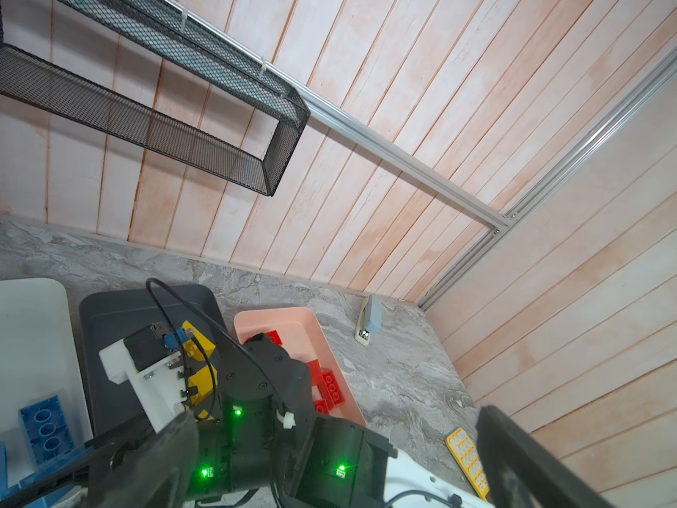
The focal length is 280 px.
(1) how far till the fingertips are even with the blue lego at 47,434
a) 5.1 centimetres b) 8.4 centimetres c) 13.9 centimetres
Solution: c
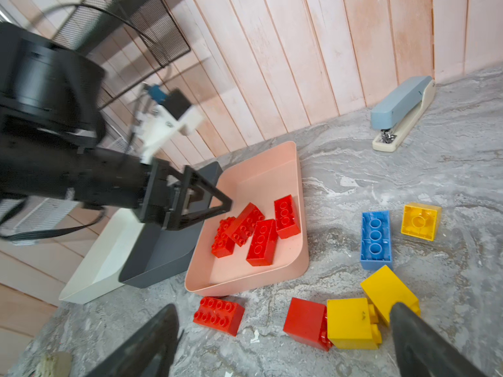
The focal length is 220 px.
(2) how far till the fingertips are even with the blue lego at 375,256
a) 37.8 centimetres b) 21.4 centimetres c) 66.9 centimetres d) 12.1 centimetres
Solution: d
